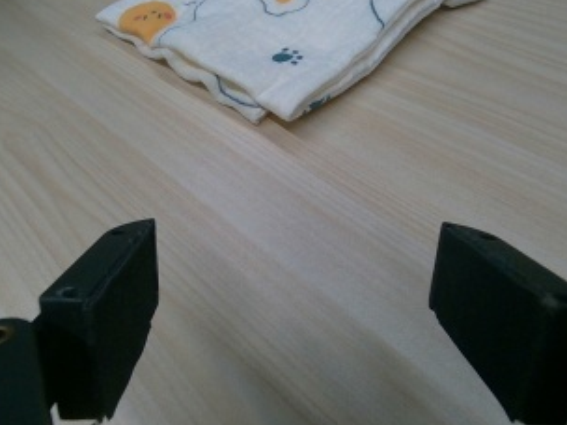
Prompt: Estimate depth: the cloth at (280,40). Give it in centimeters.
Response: ~19.7 centimeters

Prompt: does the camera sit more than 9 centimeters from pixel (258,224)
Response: yes

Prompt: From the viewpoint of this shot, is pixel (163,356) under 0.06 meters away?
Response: no

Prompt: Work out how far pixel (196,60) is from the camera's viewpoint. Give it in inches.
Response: ~7.4 inches

